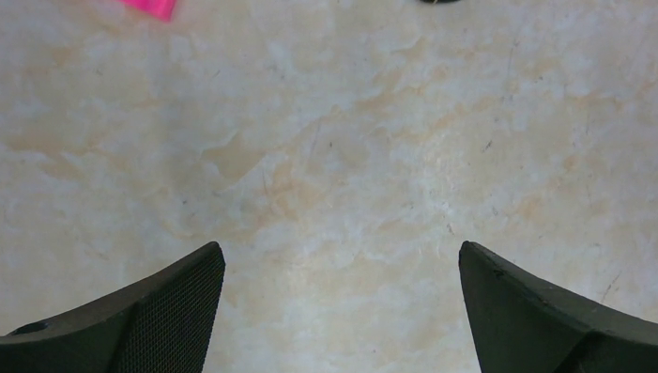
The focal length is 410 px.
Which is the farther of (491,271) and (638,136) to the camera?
(638,136)

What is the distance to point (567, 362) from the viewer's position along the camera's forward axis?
0.08 m

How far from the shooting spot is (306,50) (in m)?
0.28

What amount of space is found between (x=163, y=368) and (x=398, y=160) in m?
0.23

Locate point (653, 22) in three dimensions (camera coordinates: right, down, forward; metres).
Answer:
(0.256, -0.130, 0.313)

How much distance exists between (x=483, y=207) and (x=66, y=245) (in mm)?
306

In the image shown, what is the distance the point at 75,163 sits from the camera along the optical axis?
0.906 ft

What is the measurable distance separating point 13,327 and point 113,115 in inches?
6.49

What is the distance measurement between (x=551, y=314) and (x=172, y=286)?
90 millimetres

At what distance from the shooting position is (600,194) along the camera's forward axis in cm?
32.6

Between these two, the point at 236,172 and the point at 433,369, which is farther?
the point at 433,369

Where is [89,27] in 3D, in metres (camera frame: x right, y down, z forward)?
(-0.154, -0.102, 0.267)

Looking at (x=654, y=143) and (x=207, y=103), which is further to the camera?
(x=654, y=143)

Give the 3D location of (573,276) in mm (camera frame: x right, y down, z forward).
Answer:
(207, 76, 332)

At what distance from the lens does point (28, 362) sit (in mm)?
56

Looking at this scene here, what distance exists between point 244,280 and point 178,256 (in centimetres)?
5.0

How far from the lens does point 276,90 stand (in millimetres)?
286

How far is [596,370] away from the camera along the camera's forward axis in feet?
0.22

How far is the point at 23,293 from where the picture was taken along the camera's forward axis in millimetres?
282

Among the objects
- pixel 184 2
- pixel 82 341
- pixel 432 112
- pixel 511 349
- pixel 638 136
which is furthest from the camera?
pixel 638 136

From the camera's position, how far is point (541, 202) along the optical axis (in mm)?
320

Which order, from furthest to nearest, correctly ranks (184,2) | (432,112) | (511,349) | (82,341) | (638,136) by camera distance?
1. (638,136)
2. (432,112)
3. (184,2)
4. (511,349)
5. (82,341)

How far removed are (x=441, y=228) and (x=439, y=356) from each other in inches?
4.26
